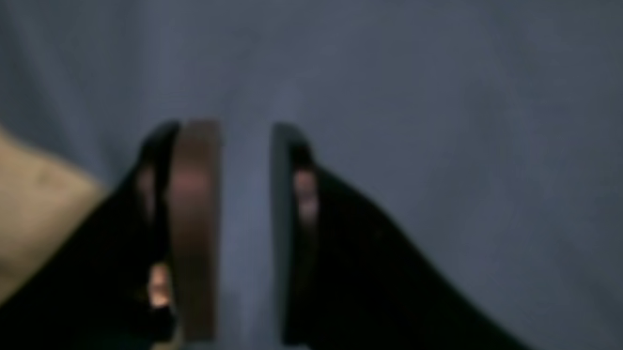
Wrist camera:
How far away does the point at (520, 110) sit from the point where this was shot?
approximately 15.2 centimetres
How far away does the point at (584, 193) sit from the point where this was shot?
approximately 14.3 centimetres
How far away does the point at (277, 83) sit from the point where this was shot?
approximately 17.6 centimetres
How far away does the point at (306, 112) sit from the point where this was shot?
approximately 17.1 centimetres
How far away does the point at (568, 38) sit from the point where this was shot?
approximately 15.1 centimetres
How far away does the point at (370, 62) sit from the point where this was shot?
approximately 16.7 centimetres
